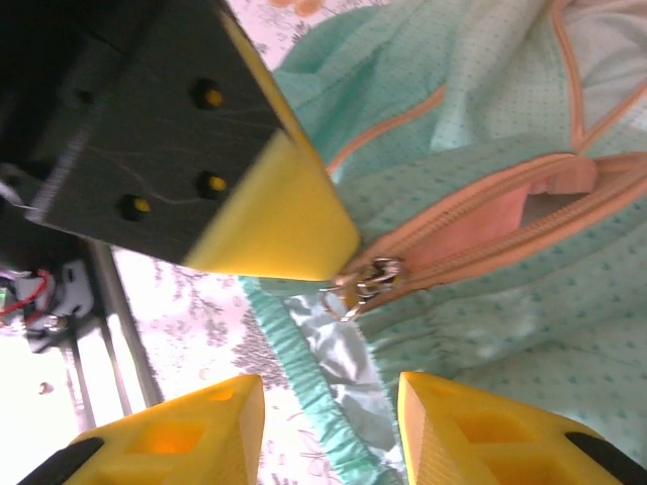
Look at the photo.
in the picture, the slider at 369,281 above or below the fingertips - Above.
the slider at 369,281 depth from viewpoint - 10.5cm.
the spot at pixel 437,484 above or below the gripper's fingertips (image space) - Below.
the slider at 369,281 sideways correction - Right: 1.0cm.
